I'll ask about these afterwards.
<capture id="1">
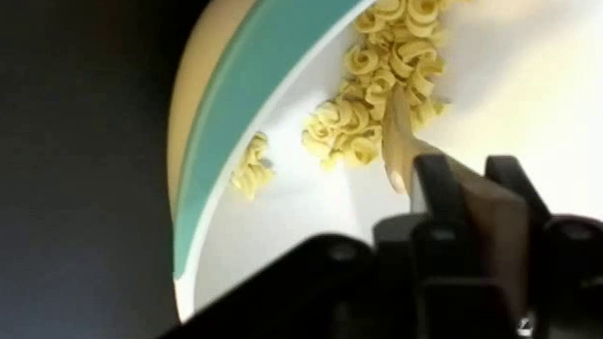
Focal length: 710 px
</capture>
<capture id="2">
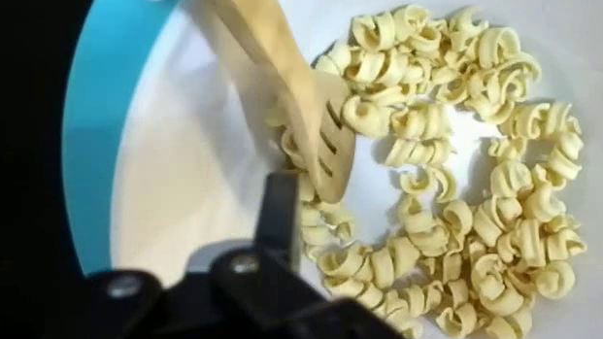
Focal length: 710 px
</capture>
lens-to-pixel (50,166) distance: 39 cm
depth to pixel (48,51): 38 cm
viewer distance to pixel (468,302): 29 cm
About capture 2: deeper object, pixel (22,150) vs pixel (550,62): pixel (22,150)
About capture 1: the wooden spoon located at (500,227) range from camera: 14 cm
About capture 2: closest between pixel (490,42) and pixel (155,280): pixel (155,280)
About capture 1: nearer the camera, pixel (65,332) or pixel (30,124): pixel (30,124)
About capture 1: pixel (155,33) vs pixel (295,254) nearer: pixel (295,254)
